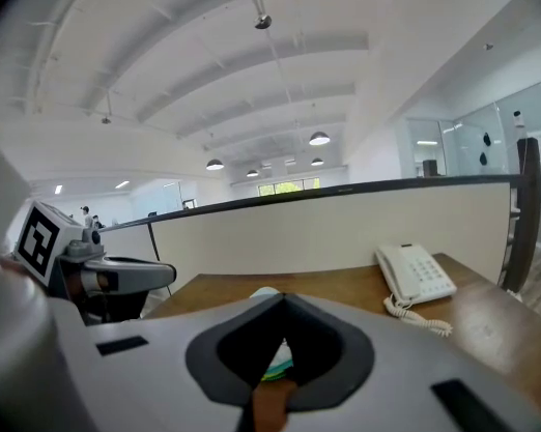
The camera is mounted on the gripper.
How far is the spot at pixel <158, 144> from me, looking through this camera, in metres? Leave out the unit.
3.80

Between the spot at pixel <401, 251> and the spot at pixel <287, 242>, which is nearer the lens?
spot at pixel <401, 251>

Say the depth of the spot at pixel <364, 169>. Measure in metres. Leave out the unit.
3.92

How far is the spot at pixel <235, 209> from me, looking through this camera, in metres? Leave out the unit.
0.56

